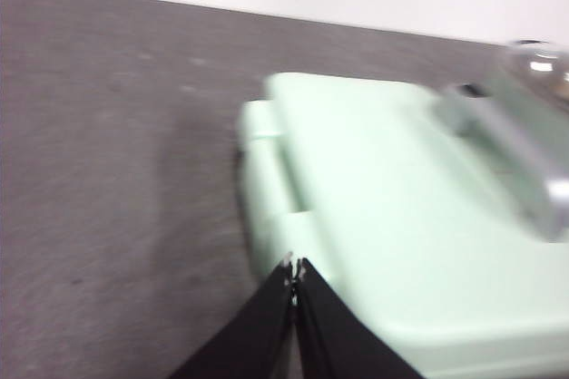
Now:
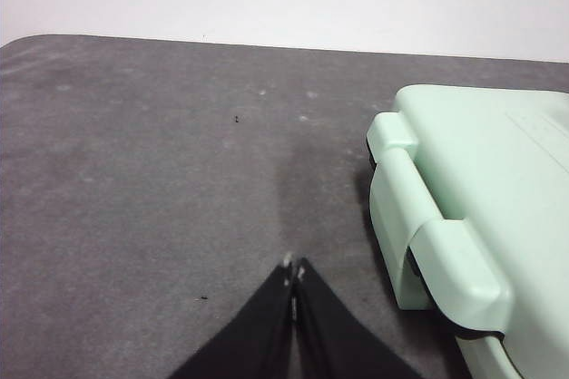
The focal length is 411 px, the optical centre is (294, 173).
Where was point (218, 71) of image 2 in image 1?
[95, 27]
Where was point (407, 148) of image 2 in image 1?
[271, 139]
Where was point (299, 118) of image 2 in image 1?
[183, 88]
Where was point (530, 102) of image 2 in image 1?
[382, 94]
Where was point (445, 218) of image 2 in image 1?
[298, 207]
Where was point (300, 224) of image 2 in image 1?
[178, 203]
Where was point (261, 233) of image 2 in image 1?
[138, 214]
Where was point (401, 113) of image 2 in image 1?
[271, 102]
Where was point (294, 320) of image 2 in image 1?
on the gripper
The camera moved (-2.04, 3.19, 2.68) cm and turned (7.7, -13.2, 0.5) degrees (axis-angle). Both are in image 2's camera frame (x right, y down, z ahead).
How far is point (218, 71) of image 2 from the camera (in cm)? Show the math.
Same point in image 1: (95, 27)
Lens distortion: small
Without the rotation = (95, 27) rotated by (-7.7, 13.2, -0.5) degrees = (206, 97)
Shift in y = 97 - 71 = 26 px
Pixels from centre = 97 - 173 = -76 px
Depth = (focal length * move down - pixels from centre * move ahead) / shift = (411 * 3.19 - (-76) * 2.68) / 26 = (1311.09 - (-203.68)) / 26 = 1514.77 / 26 = 58.3 cm
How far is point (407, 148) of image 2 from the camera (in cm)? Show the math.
Same point in image 1: (271, 139)
Lens distortion: small
Without the rotation = (271, 139) rotated by (-7.7, 13.2, -0.5) degrees = (366, 194)
Shift in y = 194 - 148 = 46 px
Pixels from centre = 194 - 173 = 21 px
Depth = (focal length * move down - pixels from centre * move ahead) / shift = (411 * 3.19 - 21 * 2.68) / 46 = (1311.09 - 56.28) / 46 = 1254.81 / 46 = 27.3 cm
